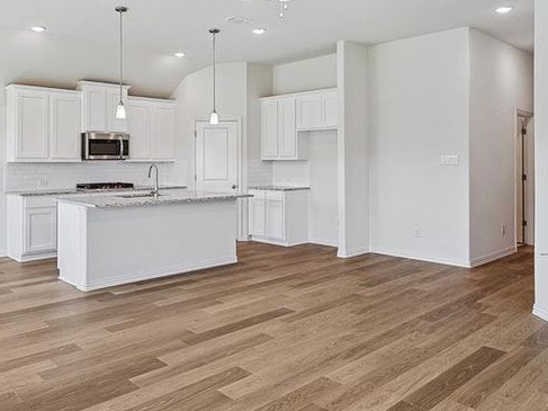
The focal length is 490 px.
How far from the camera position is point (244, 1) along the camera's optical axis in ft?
15.9

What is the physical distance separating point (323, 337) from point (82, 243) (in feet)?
8.62

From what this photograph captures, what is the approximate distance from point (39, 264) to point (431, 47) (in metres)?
5.74

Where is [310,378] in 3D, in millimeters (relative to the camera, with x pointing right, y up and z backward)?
(200, -1039, -3122)

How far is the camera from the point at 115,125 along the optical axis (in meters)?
7.28

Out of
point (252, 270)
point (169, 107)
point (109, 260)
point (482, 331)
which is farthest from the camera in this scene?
point (169, 107)

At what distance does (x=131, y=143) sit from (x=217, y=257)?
8.99ft

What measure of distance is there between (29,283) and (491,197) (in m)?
5.66

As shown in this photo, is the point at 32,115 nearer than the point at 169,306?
No

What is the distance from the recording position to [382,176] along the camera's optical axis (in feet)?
22.8

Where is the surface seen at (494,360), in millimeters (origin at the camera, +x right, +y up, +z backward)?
(1414, -995, -3496)

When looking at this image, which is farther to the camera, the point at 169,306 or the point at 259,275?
the point at 259,275

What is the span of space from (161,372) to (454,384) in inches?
69.2

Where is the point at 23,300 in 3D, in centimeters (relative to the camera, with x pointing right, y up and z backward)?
(-242, -91, -455)

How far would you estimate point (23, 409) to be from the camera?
2.60 meters

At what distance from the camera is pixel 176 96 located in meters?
8.35

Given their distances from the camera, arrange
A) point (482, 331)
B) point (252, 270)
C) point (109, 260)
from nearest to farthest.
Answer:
point (482, 331), point (109, 260), point (252, 270)

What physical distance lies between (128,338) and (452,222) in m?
4.28

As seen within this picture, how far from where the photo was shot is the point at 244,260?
21.4 ft

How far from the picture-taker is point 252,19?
5471mm

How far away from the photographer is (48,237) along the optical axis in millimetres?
6392

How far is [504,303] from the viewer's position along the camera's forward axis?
4808mm

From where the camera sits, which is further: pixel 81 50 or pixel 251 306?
pixel 81 50
